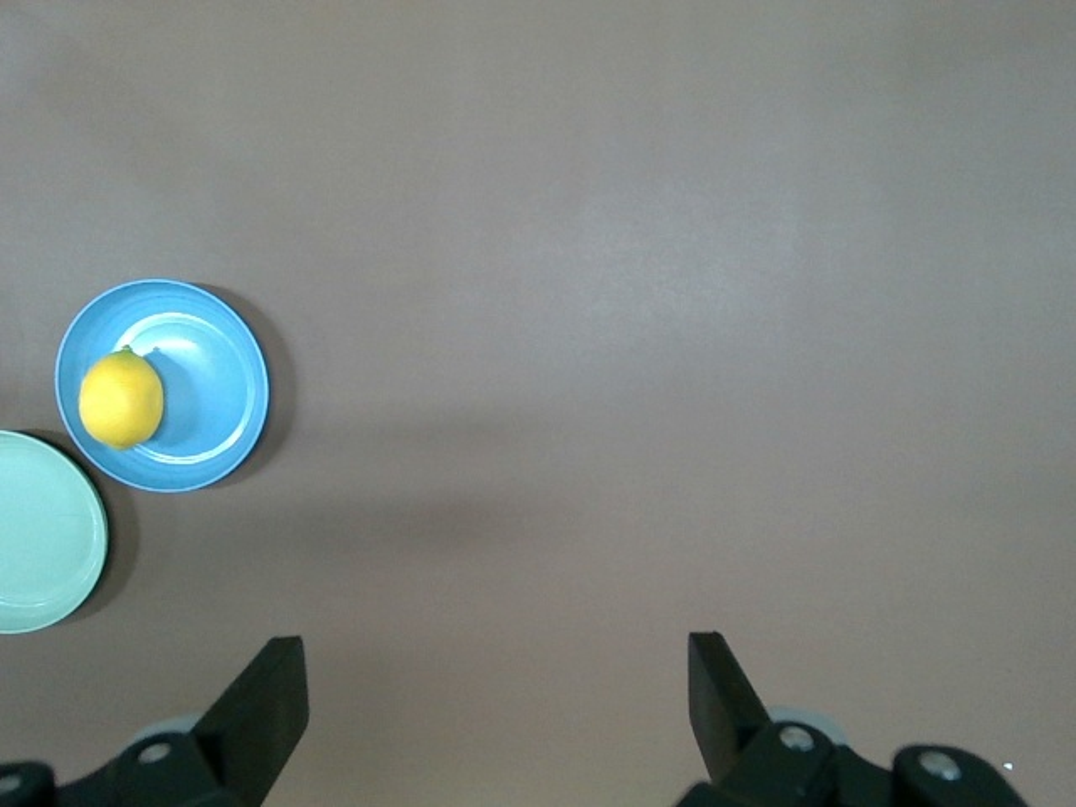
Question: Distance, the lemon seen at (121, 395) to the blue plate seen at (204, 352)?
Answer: roughly 0.079 metres

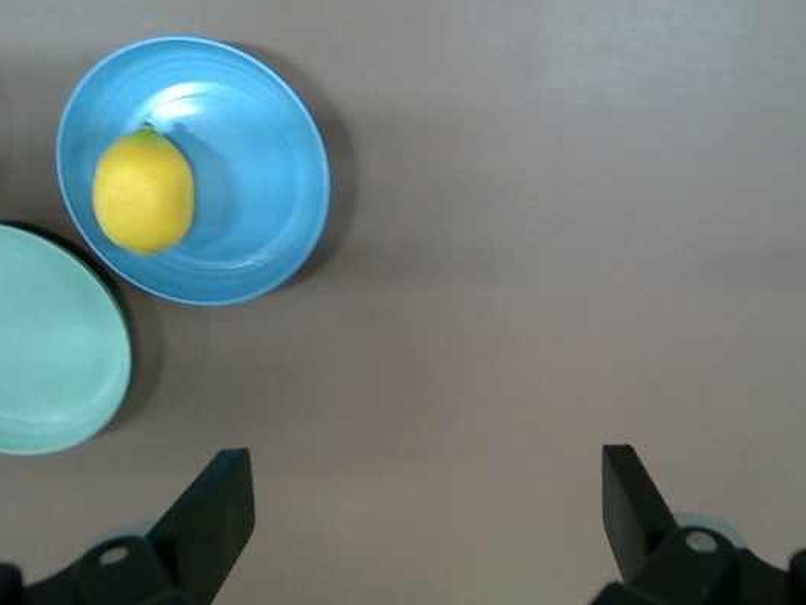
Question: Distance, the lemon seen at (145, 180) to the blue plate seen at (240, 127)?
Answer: roughly 0.077 metres

